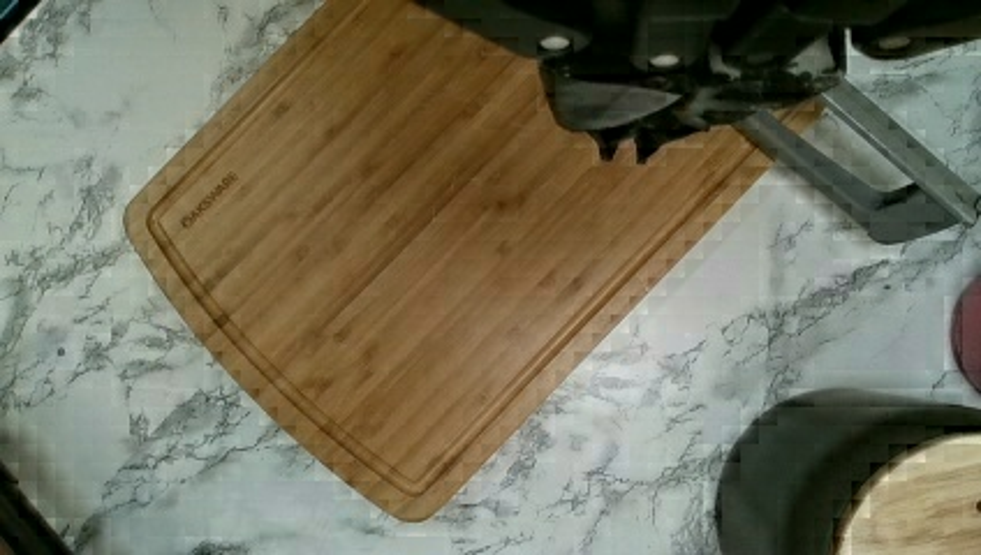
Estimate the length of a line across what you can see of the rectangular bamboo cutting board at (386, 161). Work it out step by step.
Physical size ≈ 29.2 cm
Opposite edges: (275, 55), (586, 353)
Size in pixels = √((586 - 275)² + (353 - 55)²) = 431 px
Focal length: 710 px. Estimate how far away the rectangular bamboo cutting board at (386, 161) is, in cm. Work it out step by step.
Depth = focal length · physical size / size in pixels = 710 · 29.2 / 431 = 48.1 cm
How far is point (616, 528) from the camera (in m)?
0.466
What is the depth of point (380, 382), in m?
0.466
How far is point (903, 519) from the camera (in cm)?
31.9
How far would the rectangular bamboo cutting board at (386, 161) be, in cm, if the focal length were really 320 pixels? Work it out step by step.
Depth = focal length · physical size / size in pixels = 320 · 29.2 / 431 = 21.7 cm
